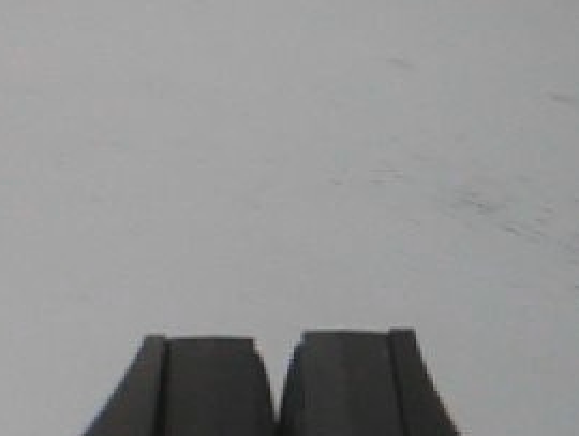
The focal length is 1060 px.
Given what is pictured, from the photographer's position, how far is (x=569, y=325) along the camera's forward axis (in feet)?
5.118

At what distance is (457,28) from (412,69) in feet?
0.890

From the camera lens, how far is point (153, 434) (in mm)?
130

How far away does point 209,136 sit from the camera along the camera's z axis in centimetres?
197.0

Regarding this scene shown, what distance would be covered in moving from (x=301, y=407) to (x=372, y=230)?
1.606m

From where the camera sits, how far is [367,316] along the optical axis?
5.039 feet

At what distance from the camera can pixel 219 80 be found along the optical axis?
2.169 meters

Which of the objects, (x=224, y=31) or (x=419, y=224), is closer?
(x=419, y=224)

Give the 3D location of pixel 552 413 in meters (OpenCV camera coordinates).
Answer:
(0.340, 0.251, 1.406)

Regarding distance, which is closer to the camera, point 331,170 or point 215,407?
point 215,407

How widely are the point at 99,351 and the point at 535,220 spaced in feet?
2.538

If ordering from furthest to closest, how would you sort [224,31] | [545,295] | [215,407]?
[224,31] > [545,295] > [215,407]

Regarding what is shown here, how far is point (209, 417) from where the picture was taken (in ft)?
0.448

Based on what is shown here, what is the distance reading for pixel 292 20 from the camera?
2.460m

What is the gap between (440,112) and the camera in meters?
2.102

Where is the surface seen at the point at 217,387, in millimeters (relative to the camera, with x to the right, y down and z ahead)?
(-9, 22, 142)

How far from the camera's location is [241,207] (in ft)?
5.815

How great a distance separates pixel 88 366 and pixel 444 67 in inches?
46.17

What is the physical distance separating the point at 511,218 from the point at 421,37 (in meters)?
0.746

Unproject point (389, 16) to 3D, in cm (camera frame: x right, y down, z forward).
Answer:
(24.0, -48.3, 251.9)

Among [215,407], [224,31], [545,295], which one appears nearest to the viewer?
[215,407]

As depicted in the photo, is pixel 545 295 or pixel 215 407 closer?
pixel 215 407

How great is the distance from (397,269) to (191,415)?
1.524 m
